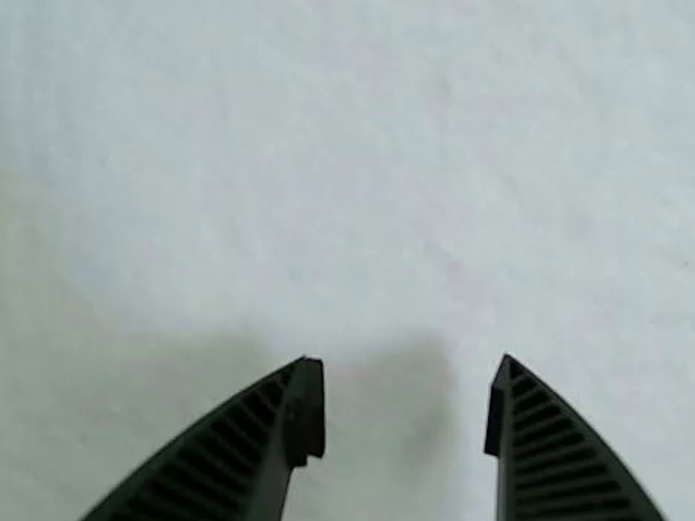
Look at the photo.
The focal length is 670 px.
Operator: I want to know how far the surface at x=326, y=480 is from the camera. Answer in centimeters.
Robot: Around 13.5 cm
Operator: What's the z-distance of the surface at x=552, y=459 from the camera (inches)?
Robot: Around 3.8 in
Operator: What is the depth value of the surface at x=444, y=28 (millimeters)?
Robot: Around 147 mm
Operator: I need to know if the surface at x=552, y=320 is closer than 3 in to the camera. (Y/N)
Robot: N
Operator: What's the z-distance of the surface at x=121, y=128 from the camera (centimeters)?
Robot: Around 15.2 cm
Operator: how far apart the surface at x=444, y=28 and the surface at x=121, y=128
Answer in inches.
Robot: Around 2.9 in
